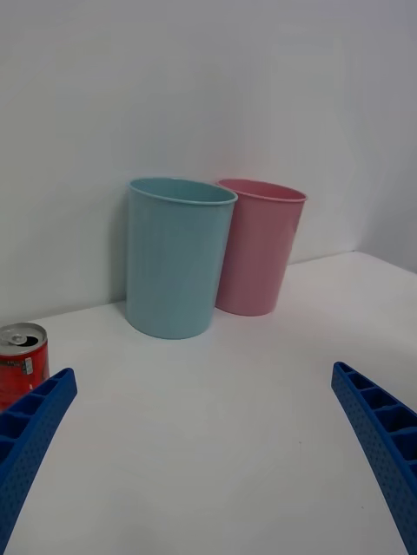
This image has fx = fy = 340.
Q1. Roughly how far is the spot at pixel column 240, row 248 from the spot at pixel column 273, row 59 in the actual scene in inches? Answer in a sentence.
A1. The 3D distance between the spot at pixel column 240, row 248 and the spot at pixel column 273, row 59 comes to 13.9 inches.

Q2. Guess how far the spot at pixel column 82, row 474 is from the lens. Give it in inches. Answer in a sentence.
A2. Seen from the camera, the spot at pixel column 82, row 474 lies at a depth of 12.3 inches.

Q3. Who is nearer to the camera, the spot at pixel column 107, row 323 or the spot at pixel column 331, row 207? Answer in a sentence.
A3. Of the spot at pixel column 107, row 323 and the spot at pixel column 331, row 207, nearest the camera position is the spot at pixel column 107, row 323.

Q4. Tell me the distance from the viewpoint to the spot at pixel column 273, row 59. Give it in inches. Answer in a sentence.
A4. The spot at pixel column 273, row 59 lies at roughly 24.1 inches from the camera.

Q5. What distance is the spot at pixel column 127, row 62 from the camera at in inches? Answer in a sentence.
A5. In this image, the depth of the spot at pixel column 127, row 62 is roughly 18.7 inches.

